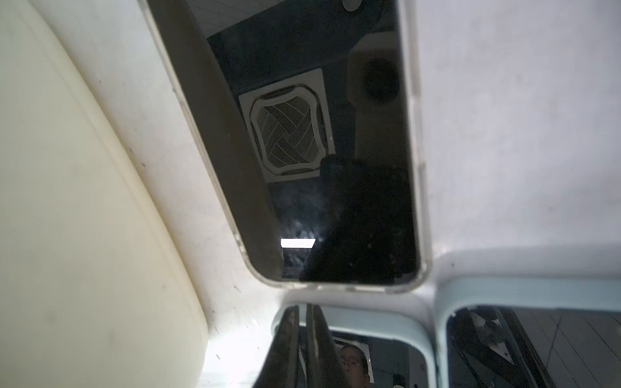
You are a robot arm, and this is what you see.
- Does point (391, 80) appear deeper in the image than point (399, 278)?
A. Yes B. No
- B
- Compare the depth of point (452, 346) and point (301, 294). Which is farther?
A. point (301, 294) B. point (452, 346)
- A
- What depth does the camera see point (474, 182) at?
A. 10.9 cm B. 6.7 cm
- B
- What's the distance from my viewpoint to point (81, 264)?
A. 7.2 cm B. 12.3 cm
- A
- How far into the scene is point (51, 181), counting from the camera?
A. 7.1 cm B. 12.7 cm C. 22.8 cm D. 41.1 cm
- A
